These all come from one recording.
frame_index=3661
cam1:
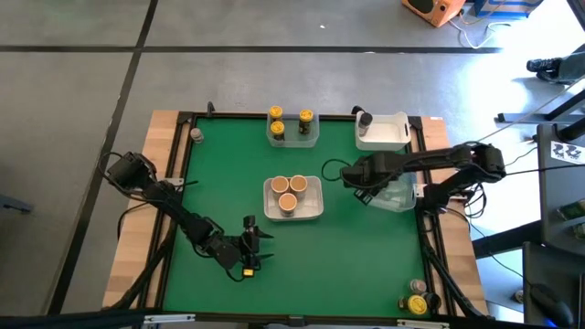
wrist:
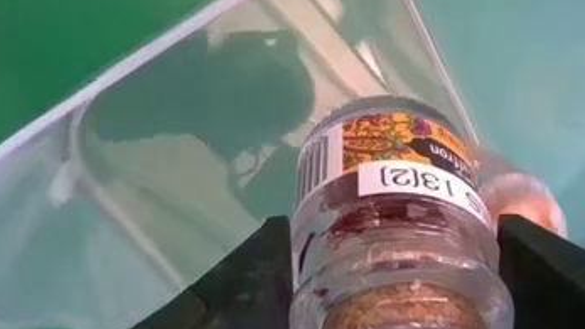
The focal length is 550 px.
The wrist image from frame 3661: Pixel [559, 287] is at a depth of 7.7 centimeters.
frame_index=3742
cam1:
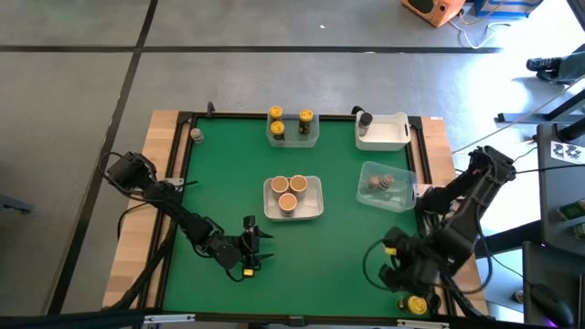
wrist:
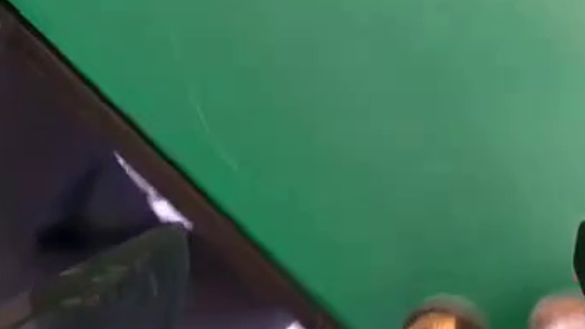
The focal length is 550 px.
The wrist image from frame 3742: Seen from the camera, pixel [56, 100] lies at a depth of 36.2 centimeters.
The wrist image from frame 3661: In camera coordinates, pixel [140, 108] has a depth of 17.1 centimeters.
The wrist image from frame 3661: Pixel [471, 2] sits 19.0 centimeters from the camera.
